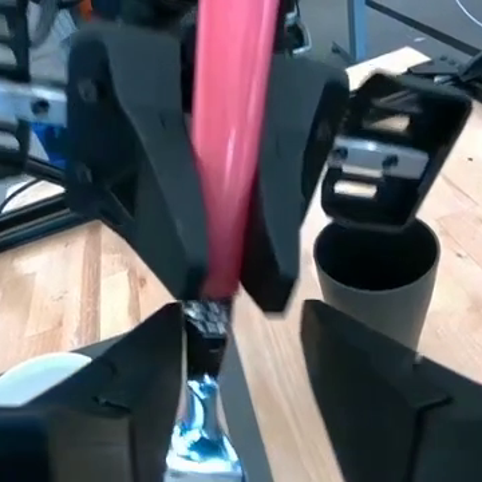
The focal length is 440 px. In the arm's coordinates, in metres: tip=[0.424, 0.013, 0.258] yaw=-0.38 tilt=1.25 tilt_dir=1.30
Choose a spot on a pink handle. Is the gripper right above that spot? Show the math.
Pink handle: pixel (220, 248)
Spot straight below the gripper: (241, 317)
Offset right in the image ≈ 0.001 m
Offset up in the image ≈ -0.001 m
Image right, in the arm's axes = (cos(yaw), sin(yaw)) = (cos(-0.38), sin(-0.38)) = (0.929, -0.371)
Image up, in the arm's axes = (-sin(yaw), cos(yaw)) = (0.371, 0.929)
Move = offset right * image right + offset up * image up = 0.001 * (0.929, -0.371) + (-0.001) * (0.371, 0.929) = (0.001, -0.001) m
Target = tip + move = (0.424, 0.013) + (0.001, -0.001) = (0.425, 0.012) m
Length of the move = sqrt(0.001^2 + (-0.001)^2) = 0.001 m
Lined up (within 0.02 m)? 0.001 < 0.02, so yes
